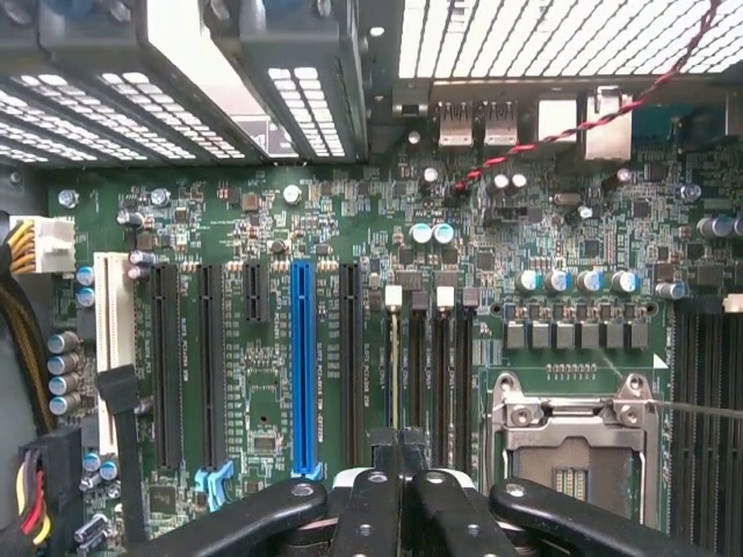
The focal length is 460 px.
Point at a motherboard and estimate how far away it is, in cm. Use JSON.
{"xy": [316, 306], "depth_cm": 20.1}
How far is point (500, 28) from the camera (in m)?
0.125
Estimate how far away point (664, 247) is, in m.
0.195
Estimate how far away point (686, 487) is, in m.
0.198
